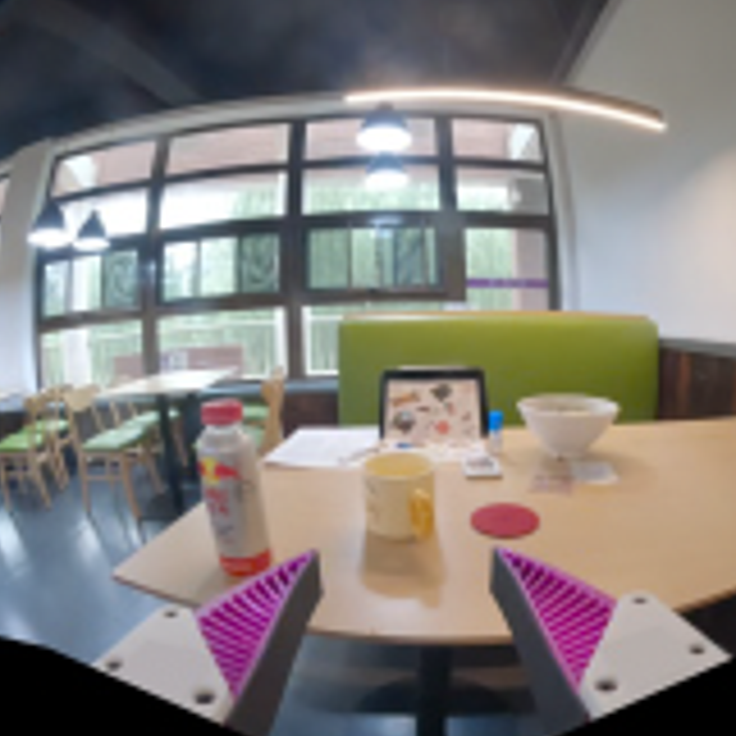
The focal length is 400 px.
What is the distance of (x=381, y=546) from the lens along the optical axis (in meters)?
0.405

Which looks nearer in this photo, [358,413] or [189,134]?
[358,413]

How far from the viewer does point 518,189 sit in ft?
10.799

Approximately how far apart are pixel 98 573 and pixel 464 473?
5.812 ft

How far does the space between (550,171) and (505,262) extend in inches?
42.53

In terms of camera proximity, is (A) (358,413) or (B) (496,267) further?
(B) (496,267)

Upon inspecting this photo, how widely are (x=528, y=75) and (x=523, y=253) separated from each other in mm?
1696

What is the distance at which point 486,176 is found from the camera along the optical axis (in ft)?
10.724

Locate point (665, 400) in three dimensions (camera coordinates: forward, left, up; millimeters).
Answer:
(1311, -1219, -108)

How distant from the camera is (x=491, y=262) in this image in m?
3.326

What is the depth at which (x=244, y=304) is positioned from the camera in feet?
10.564

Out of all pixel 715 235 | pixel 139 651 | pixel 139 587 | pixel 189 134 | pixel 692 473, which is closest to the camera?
pixel 139 651

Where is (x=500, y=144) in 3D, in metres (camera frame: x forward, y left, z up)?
(3.241, -1.204, 2.184)

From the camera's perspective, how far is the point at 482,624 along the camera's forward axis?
252 millimetres

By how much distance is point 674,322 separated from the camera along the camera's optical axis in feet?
4.997

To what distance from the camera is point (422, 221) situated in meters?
3.283

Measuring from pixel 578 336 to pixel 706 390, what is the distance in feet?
1.807

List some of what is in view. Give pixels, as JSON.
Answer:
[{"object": "table", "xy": [646, 500]}]
